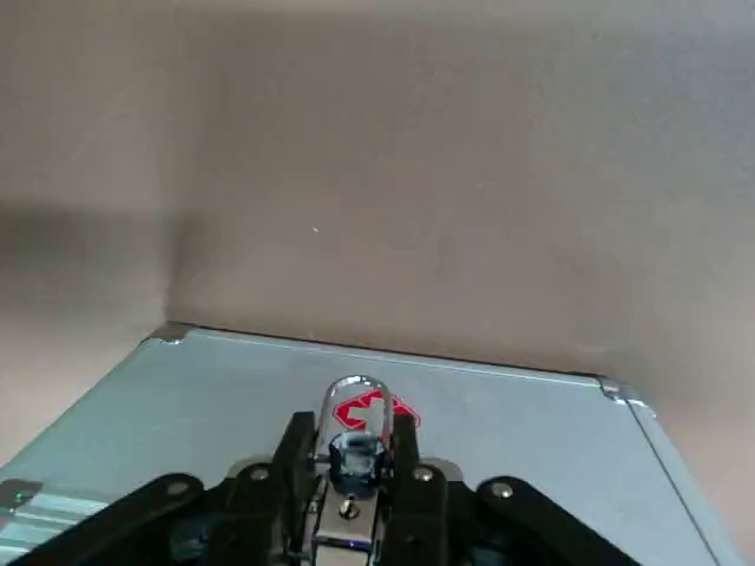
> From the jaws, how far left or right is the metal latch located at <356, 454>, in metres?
right 0.002 m
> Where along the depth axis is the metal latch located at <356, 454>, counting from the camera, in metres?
0.133 m
